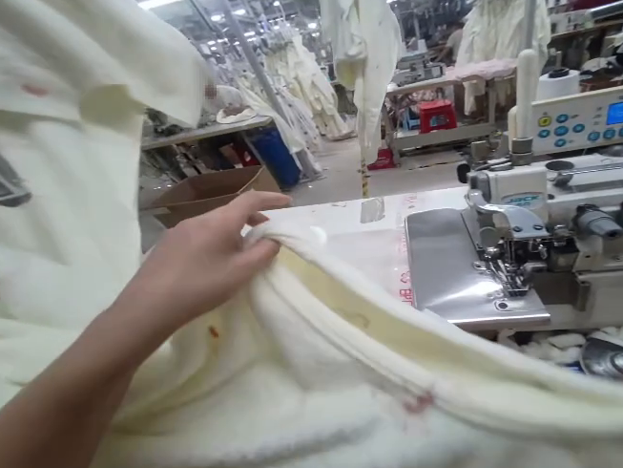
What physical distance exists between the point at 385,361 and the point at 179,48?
53.9cm

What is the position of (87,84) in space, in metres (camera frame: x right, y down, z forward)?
(-0.264, -0.242, 0.395)

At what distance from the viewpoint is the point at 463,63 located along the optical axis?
2.110m

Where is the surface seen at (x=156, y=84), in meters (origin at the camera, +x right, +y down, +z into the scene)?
(-0.202, -0.265, 0.418)

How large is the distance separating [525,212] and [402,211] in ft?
1.395

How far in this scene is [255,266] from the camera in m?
0.218

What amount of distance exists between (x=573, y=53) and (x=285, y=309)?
13.958 feet

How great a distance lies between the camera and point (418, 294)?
1.007 ft

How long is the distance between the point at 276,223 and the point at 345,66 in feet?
2.734

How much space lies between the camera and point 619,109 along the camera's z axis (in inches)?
8.08

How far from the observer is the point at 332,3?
2.666 feet

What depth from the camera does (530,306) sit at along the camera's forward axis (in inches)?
9.68

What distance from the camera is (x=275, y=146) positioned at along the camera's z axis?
2467mm

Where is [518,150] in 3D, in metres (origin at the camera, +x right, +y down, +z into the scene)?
(0.174, -0.094, 0.217)

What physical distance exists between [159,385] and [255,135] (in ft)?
8.179

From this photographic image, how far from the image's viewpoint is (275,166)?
2.818 meters

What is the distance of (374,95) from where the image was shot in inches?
39.00
